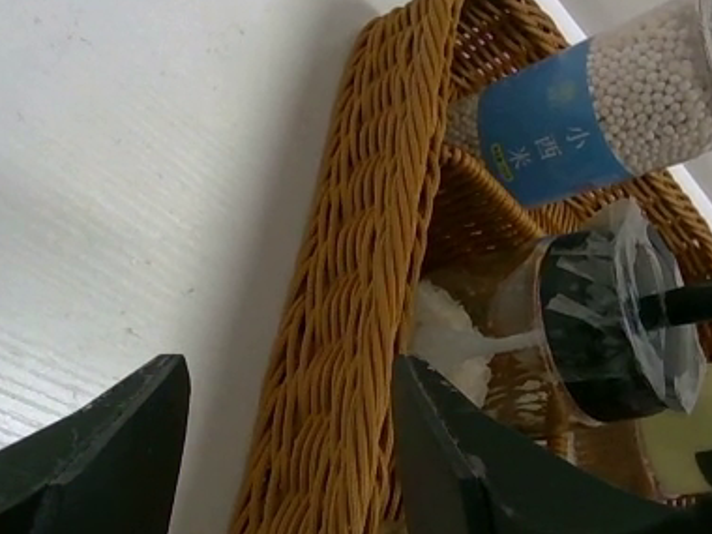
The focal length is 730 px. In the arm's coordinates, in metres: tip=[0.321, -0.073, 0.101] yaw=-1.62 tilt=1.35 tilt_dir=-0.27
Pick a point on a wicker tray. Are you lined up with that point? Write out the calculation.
Wicker tray: pixel (405, 199)
Going straight down, the gripper lands at: (75, 431)
Offset right in the image ≈ 0.071 m
Offset up in the image ≈ 0.076 m
Image right, in the arm's axes = (cos(yaw), sin(yaw)) = (cos(-1.62), sin(-1.62)) = (-0.049, -0.999)
Image up, in the arm's axes = (-sin(yaw), cos(yaw)) = (0.999, -0.049)
Move = offset right × image right + offset up × image up = 0.071 × (-0.049, -0.999) + 0.076 × (0.999, -0.049) = (0.072, -0.075) m
Goal = tip + move = (0.321, -0.073) + (0.072, -0.075) = (0.393, -0.148) m
Distance to move = √(0.072² + (-0.075)²) = 0.104 m
Lined up (within 0.02 m)? 0.104 ≥ 0.02, so no
